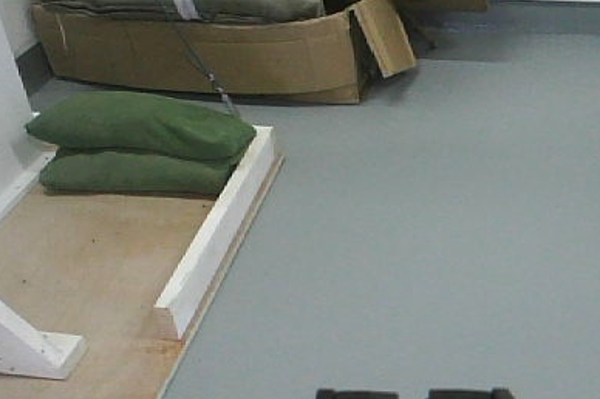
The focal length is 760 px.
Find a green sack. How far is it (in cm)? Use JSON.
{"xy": [92, 121], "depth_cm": 168.4}
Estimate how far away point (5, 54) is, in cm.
169.4
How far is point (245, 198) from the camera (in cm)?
166.9
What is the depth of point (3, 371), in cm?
130.8
